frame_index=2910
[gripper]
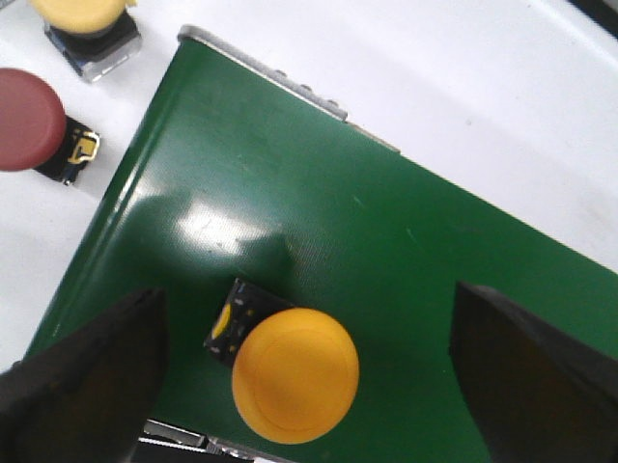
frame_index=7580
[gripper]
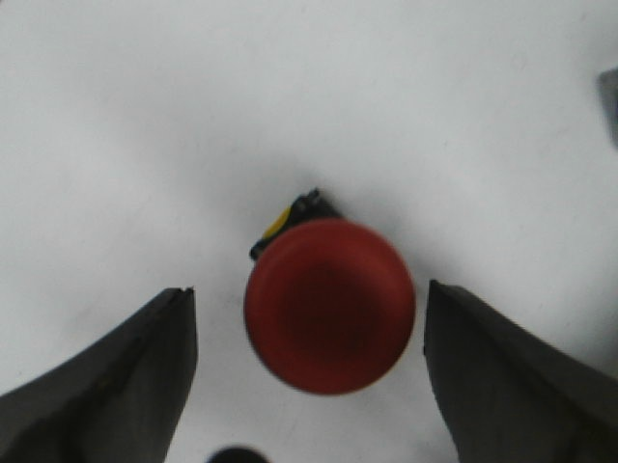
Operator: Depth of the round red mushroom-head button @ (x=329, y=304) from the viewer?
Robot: 10.3 cm
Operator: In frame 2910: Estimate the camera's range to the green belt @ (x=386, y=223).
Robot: 22.6 cm
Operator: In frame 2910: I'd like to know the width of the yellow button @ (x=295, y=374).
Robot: 4.0 cm
